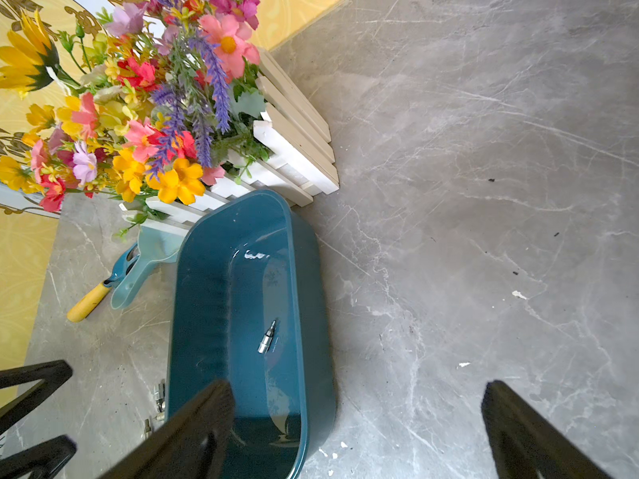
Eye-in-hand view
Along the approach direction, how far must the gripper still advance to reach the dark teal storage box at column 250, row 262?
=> 234 millimeters
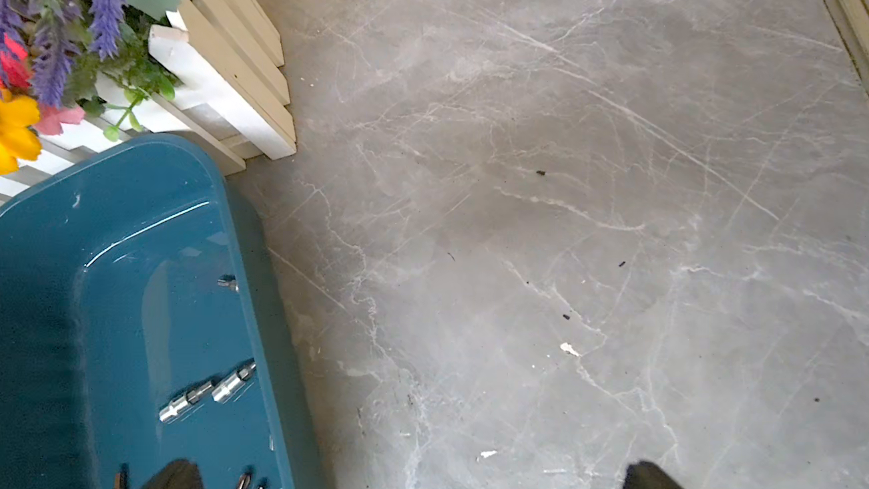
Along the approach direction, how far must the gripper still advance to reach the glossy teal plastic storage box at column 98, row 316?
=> 180 millimeters
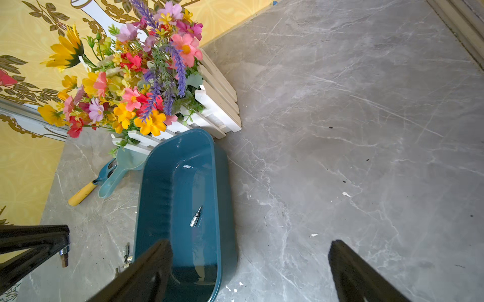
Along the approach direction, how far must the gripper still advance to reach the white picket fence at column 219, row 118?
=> 228 millimeters
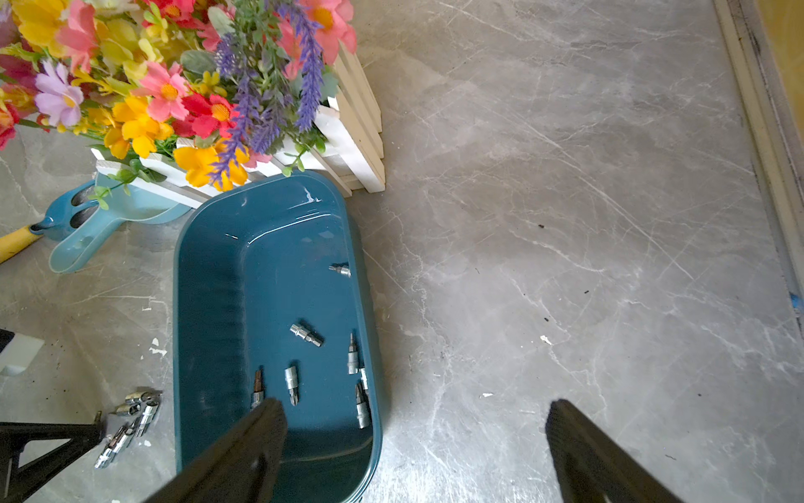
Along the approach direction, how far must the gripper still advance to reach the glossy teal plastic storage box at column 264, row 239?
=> 221 millimeters
